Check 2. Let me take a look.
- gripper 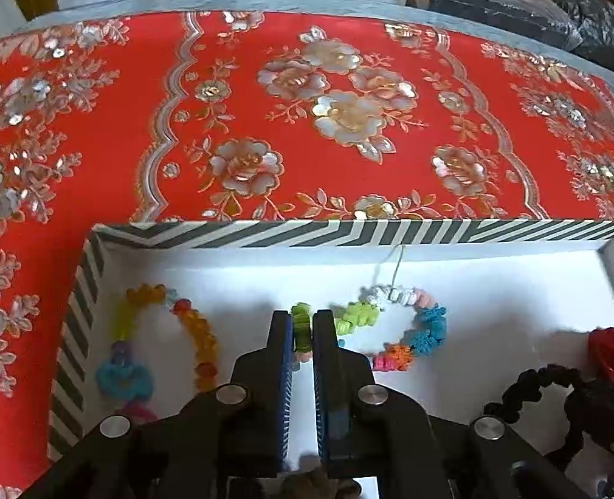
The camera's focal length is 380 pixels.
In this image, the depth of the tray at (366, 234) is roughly 17 cm.
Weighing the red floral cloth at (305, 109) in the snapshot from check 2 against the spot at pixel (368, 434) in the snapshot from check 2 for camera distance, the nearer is the spot at pixel (368, 434) in the snapshot from check 2.
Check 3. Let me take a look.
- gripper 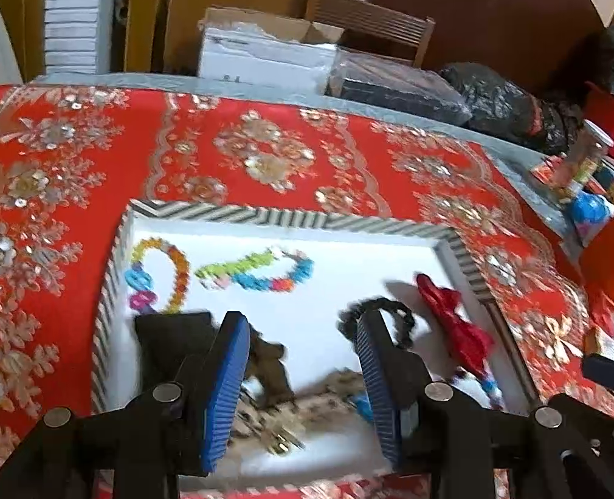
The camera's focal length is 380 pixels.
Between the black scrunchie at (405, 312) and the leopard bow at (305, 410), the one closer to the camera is the leopard bow.
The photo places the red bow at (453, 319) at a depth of 31 cm.
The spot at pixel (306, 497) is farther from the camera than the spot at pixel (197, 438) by 14 cm.
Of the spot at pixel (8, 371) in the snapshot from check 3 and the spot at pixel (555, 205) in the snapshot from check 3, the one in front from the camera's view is the spot at pixel (8, 371) in the snapshot from check 3.
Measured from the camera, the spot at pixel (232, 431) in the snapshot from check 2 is 7 cm away.
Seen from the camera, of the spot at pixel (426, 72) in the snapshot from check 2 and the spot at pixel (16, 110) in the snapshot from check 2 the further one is the spot at pixel (426, 72) in the snapshot from check 2.
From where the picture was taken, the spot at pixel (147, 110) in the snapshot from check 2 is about 24 cm away.
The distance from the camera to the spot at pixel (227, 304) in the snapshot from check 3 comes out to 29 cm.
